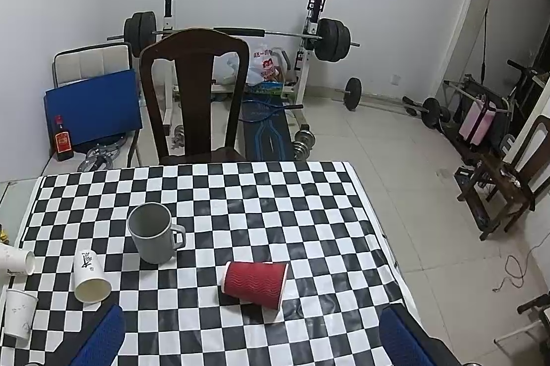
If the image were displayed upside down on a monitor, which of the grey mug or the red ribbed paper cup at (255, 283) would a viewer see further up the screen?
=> the red ribbed paper cup
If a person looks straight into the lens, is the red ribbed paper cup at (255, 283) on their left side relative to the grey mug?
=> yes
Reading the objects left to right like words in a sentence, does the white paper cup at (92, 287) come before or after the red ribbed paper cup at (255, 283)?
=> before
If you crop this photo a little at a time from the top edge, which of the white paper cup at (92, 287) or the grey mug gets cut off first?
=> the grey mug
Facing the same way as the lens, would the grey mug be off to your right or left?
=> left
